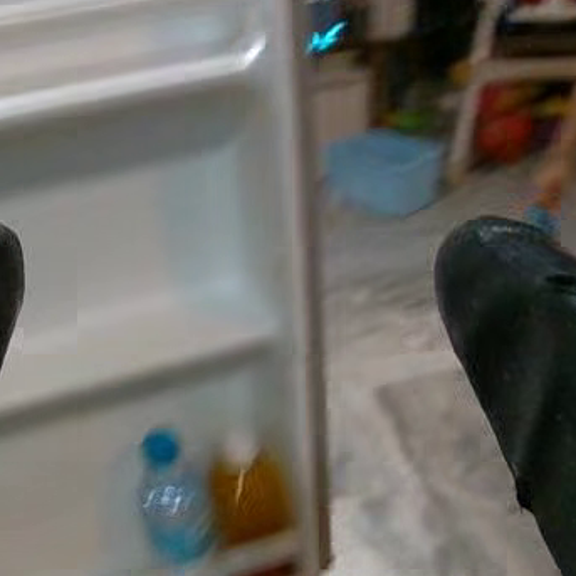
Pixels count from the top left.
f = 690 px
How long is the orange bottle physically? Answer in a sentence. It's about 9.7 cm long.
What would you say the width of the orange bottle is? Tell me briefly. Maybe 6.3 cm.
